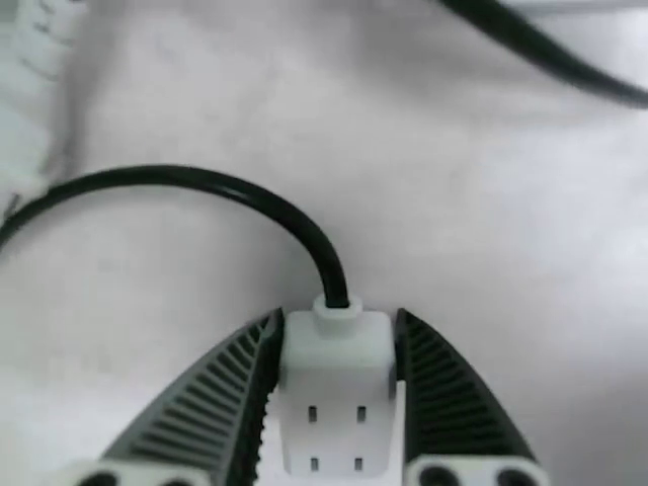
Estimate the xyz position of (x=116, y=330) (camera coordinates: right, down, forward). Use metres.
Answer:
(-0.067, 0.032, 0.157)

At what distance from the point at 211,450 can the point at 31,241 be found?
93 mm

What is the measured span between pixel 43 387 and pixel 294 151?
0.134 meters

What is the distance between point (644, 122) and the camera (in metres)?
0.117

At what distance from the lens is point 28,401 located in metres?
0.178

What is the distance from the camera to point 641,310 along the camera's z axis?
0.489 feet

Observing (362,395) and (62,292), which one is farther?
(62,292)

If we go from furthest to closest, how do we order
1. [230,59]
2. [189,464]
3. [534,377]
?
1. [534,377]
2. [230,59]
3. [189,464]

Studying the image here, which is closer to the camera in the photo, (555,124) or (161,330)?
(555,124)

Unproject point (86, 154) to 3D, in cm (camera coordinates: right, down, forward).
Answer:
(-6.2, -2.2, 12.6)

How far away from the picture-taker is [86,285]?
0.147 m

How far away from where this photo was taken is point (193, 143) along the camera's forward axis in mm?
124

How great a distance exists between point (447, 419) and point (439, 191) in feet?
0.207

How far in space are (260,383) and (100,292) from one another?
0.073 metres

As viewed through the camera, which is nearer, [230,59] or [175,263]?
[230,59]

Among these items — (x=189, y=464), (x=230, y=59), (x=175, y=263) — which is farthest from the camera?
(x=175, y=263)

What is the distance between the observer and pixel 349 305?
0.122m

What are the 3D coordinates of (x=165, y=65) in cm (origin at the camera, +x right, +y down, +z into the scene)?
(-3.6, -4.2, 11.3)

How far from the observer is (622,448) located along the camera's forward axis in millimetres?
190

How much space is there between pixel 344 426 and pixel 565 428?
0.112 metres

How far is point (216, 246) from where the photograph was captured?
138mm

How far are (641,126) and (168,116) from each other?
0.121 m

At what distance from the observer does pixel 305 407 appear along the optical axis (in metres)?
0.121
